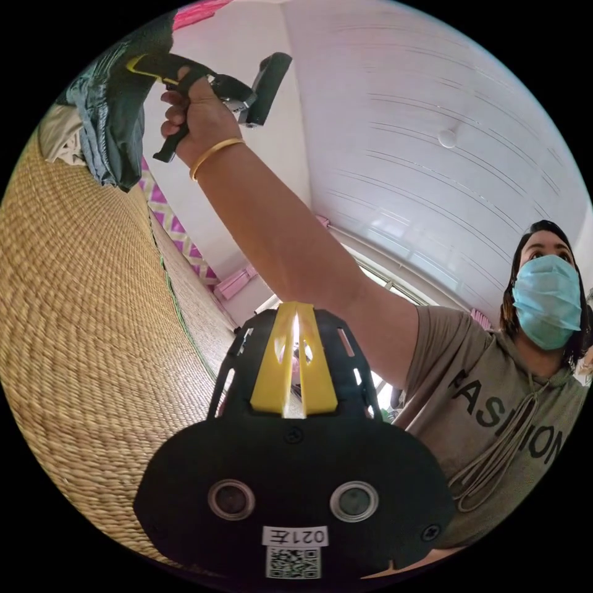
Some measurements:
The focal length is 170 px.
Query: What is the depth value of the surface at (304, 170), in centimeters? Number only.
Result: 292.3
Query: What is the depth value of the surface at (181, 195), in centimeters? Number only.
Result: 267.1
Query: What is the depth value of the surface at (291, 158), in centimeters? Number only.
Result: 268.4
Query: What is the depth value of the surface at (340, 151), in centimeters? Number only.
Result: 224.6
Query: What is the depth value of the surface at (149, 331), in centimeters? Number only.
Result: 30.4
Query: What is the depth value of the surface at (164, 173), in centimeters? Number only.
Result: 216.1
